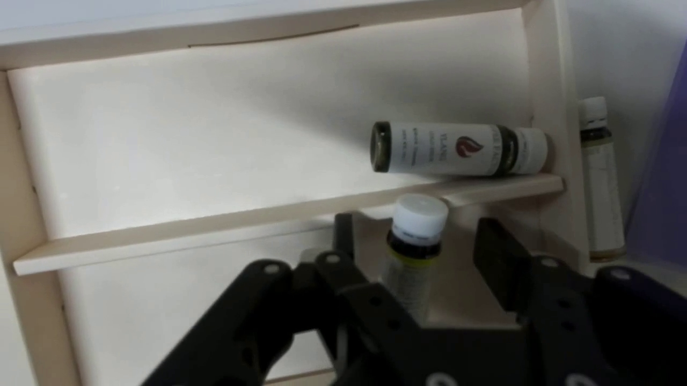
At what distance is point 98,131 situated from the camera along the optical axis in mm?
183

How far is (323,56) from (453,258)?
120mm

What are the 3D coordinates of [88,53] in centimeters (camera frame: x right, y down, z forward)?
(-11.3, -6.2, 17.3)

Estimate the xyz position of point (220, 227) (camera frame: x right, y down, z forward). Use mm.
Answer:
(-57, 14, 177)

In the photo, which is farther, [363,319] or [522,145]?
[522,145]

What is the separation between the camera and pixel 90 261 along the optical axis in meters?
0.170

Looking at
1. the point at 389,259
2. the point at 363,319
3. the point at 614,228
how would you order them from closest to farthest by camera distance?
the point at 363,319, the point at 389,259, the point at 614,228

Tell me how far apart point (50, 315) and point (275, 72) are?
0.155 metres

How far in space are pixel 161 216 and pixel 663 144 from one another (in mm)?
259

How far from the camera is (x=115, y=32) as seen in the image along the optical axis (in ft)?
0.521

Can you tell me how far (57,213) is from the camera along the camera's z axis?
186mm

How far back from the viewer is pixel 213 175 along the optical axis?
0.623ft

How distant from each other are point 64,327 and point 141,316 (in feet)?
0.116

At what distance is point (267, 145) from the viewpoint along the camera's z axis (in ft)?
0.624

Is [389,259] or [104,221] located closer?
[389,259]

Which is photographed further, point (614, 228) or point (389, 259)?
point (614, 228)

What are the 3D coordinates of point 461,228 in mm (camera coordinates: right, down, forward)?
(59, 17, 201)

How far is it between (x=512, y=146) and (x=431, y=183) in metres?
0.041

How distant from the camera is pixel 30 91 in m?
0.179

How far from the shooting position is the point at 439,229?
0.157m

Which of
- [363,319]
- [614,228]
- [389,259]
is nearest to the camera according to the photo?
[363,319]

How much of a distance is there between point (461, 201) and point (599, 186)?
6.8 cm

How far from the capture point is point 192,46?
18.2 cm
